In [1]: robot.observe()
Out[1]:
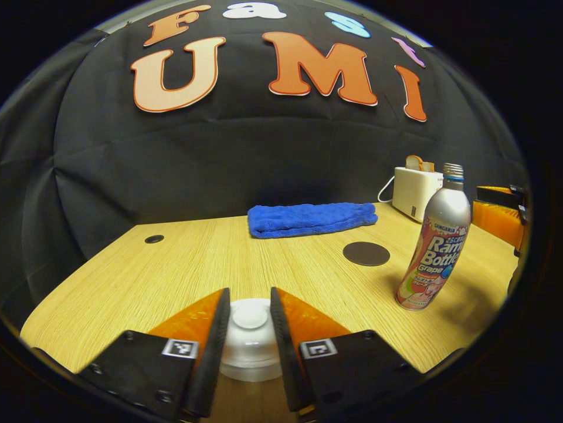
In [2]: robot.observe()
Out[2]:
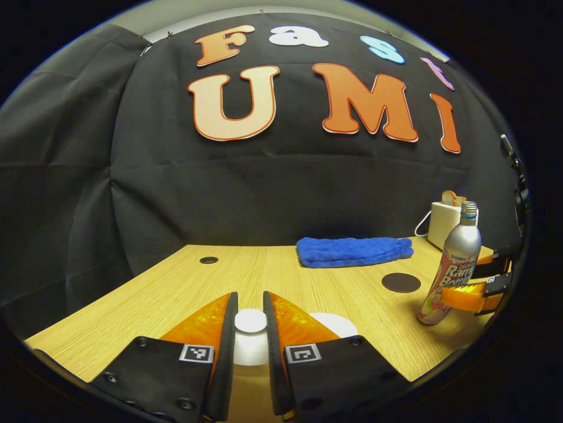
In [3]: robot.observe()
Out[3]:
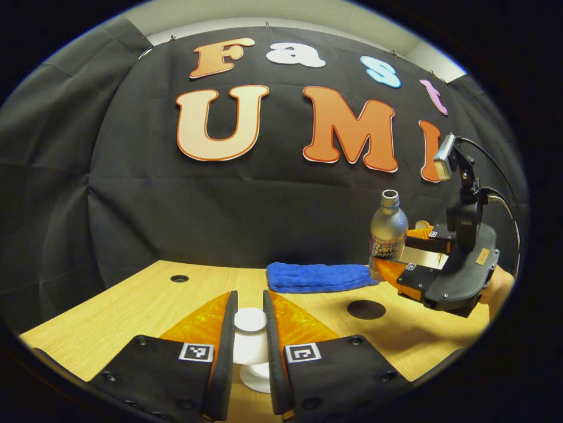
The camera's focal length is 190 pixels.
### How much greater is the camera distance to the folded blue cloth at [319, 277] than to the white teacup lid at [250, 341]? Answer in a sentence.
The folded blue cloth at [319, 277] is farther from the camera than the white teacup lid at [250, 341] by 0.443 metres.

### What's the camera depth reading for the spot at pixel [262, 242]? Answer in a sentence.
From where the picture was taken, the spot at pixel [262, 242] is about 0.625 metres away.

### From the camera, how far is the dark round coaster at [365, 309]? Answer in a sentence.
The scene depth at the dark round coaster at [365, 309] is 0.359 metres.

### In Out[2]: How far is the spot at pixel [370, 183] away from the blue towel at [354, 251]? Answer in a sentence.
A straight line from the spot at pixel [370, 183] to the blue towel at [354, 251] would be 0.256 metres long.

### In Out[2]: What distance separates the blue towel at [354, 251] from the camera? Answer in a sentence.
The z-distance from the camera to the blue towel at [354, 251] is 0.511 metres.

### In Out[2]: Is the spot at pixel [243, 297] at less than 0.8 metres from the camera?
Yep.

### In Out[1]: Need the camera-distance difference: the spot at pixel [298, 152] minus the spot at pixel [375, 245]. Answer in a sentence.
From the viewpoint, the spot at pixel [298, 152] is farther than the spot at pixel [375, 245] by approximately 0.163 metres.

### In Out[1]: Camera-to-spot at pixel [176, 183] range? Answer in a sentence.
The camera is separated from the spot at pixel [176, 183] by 0.512 metres.

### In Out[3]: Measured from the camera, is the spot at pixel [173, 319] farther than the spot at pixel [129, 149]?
Nope.

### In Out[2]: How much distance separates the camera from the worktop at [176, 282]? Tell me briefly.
The worktop at [176, 282] is at a depth of 0.369 metres.

